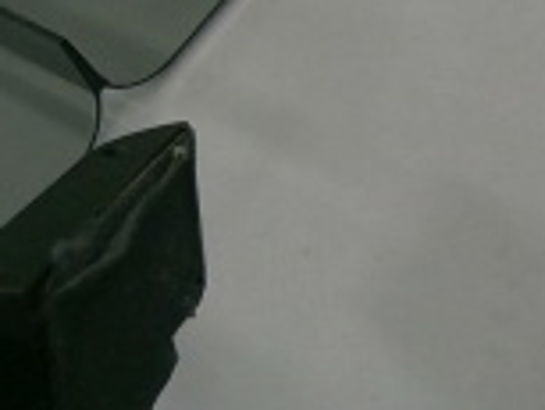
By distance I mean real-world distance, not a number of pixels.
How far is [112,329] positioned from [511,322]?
72 mm

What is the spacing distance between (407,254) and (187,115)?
55 mm

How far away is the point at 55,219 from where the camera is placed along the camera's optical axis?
7.7cm

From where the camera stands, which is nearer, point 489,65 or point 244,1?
point 489,65

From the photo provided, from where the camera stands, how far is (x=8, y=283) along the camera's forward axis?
67 millimetres

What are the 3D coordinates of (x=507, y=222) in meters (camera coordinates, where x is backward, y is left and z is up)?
(-0.132, -0.041, -0.003)

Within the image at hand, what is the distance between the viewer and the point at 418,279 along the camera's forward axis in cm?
13.3

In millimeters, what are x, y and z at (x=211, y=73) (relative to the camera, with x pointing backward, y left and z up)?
(-164, 12, 27)

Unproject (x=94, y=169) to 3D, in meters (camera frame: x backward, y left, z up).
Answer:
(-0.086, 0.018, 0.004)

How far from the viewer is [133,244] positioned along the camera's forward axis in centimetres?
7.8

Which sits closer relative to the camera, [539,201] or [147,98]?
[539,201]

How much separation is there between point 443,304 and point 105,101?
0.08 metres

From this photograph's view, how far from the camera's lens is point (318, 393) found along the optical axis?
0.425 feet

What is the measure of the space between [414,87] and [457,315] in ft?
0.15

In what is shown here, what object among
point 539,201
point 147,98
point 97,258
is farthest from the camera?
point 147,98

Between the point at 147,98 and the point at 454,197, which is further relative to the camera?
the point at 147,98

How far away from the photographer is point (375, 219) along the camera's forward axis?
0.457ft

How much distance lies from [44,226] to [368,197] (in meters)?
0.08

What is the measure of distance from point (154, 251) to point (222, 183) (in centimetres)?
6.9

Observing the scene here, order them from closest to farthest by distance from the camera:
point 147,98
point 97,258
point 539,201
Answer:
point 97,258 < point 539,201 < point 147,98

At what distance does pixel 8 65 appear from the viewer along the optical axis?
0.17 m

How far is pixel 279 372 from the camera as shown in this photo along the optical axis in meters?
0.13

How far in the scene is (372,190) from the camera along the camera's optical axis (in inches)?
5.59
